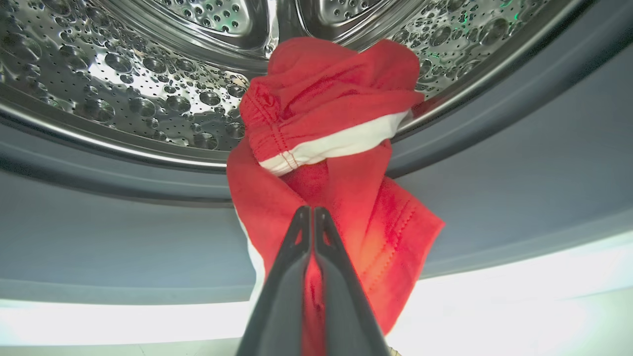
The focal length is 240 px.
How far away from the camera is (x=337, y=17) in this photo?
13.95 inches

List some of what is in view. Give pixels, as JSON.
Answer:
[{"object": "red garment", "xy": [327, 113]}]

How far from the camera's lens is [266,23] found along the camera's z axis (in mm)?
352

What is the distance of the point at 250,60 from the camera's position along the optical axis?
15.00 inches

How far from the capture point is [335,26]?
14.26 inches

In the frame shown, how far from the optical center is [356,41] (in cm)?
35.7

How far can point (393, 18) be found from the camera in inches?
12.98

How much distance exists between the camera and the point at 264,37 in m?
0.365

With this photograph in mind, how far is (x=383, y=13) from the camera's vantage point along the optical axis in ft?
1.106
